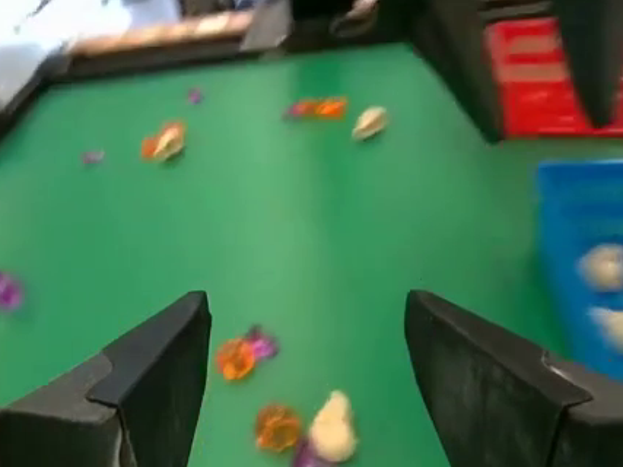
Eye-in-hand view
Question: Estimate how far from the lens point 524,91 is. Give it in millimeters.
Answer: 384 mm

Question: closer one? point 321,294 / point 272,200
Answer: point 321,294

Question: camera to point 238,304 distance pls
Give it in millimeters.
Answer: 312 mm

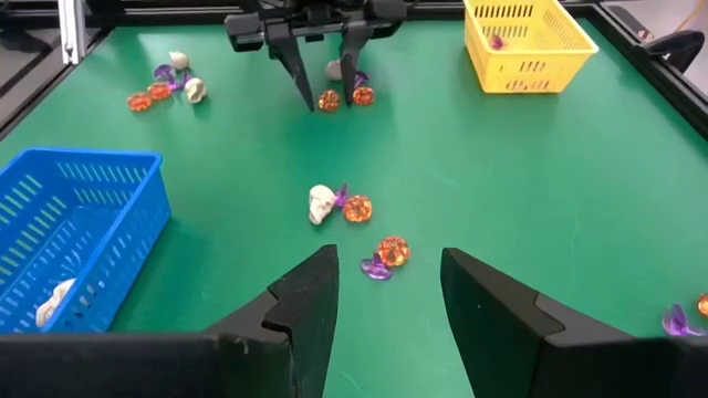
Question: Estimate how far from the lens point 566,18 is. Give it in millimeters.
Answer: 410 mm

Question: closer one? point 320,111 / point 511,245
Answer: point 511,245

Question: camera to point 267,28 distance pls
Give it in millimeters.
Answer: 356 mm

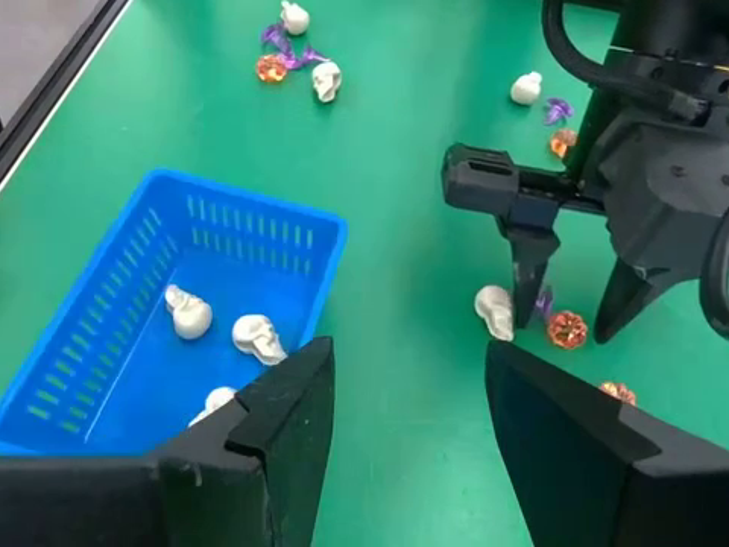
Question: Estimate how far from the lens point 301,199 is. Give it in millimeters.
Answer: 337 mm

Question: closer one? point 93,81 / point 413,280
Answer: point 413,280

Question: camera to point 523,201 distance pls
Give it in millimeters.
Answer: 257 mm

